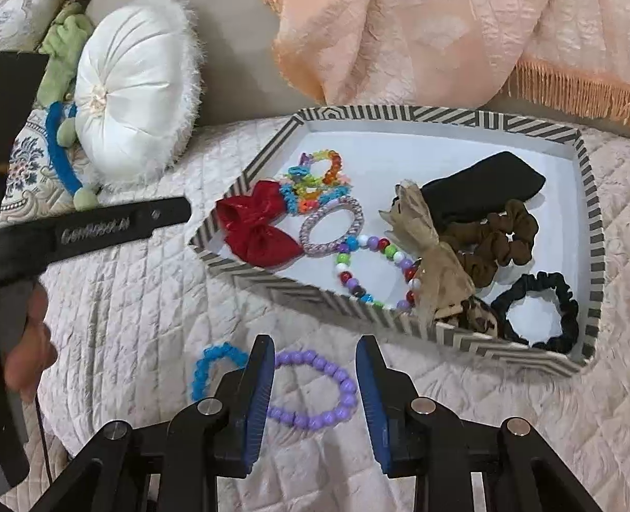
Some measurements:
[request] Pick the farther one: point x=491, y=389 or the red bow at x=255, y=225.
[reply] The red bow at x=255, y=225
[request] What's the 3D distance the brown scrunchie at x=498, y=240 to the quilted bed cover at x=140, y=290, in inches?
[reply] 14.2 inches
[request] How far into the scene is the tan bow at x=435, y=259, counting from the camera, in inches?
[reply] 7.4 inches
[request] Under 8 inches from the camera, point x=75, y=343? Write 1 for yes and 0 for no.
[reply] 0
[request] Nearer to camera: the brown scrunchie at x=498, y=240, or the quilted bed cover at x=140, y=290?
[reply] The brown scrunchie
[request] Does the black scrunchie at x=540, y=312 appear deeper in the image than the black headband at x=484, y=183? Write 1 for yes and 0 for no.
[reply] 0
